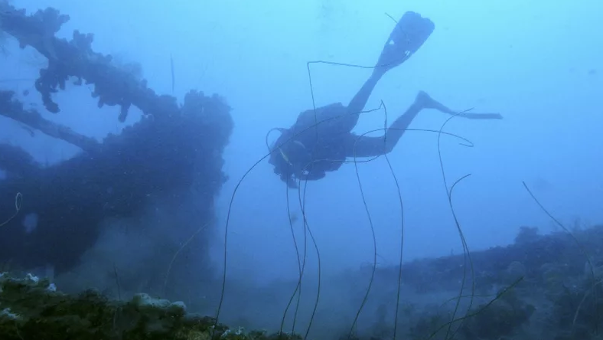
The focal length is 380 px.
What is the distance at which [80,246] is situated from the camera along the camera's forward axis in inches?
337

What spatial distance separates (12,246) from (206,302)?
456 centimetres

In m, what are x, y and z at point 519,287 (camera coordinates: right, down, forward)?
(3.67, 1.99, 6.58)

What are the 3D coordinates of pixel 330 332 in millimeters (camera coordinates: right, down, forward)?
(473, 2743, 6360)

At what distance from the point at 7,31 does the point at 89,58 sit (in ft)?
8.34

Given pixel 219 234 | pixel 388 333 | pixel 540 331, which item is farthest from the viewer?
pixel 219 234

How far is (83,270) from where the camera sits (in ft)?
27.7

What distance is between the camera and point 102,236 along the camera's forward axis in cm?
886

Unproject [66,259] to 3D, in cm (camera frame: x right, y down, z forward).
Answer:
(-547, 207, 840)

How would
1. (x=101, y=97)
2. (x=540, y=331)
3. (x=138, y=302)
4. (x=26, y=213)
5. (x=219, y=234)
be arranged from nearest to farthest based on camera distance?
(x=138, y=302)
(x=540, y=331)
(x=26, y=213)
(x=101, y=97)
(x=219, y=234)

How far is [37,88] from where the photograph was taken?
34.3ft

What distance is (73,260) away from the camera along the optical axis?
8445 millimetres

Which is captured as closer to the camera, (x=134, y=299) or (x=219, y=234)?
(x=134, y=299)

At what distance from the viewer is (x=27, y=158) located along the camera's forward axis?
9761 mm

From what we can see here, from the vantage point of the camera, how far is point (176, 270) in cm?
970

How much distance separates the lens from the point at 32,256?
8177mm

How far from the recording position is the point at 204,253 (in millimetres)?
10813

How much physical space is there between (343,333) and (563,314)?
2.98 m

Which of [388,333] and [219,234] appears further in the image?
[219,234]

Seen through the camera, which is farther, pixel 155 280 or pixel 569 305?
pixel 155 280

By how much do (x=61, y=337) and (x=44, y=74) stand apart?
11.3m

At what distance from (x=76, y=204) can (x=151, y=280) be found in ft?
8.55

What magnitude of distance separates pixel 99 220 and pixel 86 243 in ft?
1.96
